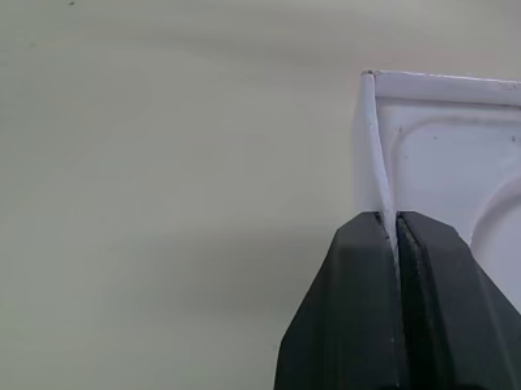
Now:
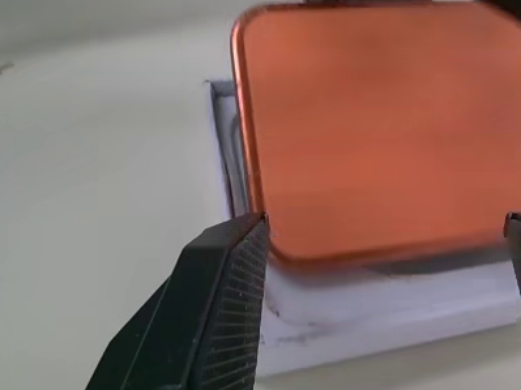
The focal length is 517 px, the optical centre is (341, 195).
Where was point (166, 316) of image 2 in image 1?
on the gripper
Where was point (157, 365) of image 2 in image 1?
on the gripper
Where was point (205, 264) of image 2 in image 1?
on the gripper
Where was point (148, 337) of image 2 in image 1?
on the gripper
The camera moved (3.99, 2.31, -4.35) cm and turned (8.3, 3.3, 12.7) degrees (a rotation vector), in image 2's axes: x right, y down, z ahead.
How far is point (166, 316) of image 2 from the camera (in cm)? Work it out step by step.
In image 1: it moves with the camera, so can't triangulate
Estimated depth ≈ 6.6 cm
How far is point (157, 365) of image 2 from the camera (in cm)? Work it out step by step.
In image 1: it moves with the camera, so can't triangulate
Estimated depth ≈ 6.0 cm
